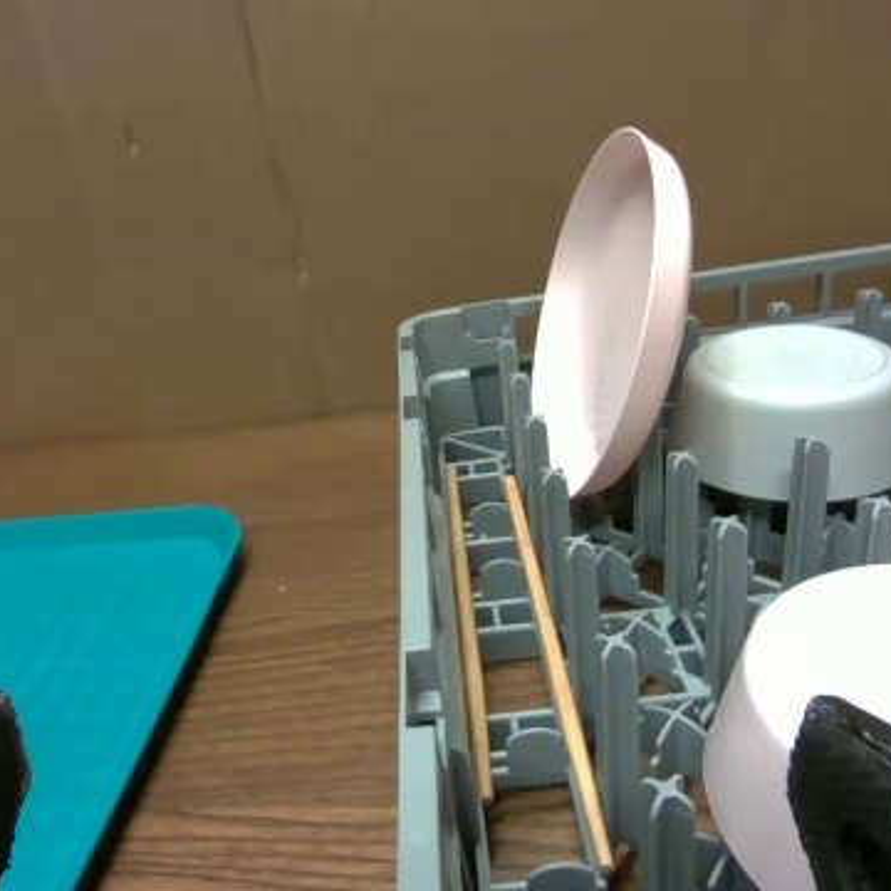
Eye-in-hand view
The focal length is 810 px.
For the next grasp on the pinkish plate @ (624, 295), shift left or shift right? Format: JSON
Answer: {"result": "right"}
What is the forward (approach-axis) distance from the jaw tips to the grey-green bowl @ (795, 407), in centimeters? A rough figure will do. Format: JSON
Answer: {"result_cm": 25}
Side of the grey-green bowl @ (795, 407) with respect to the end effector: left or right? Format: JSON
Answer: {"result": "right"}
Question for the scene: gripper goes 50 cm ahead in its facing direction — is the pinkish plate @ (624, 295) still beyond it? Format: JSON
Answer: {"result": false}
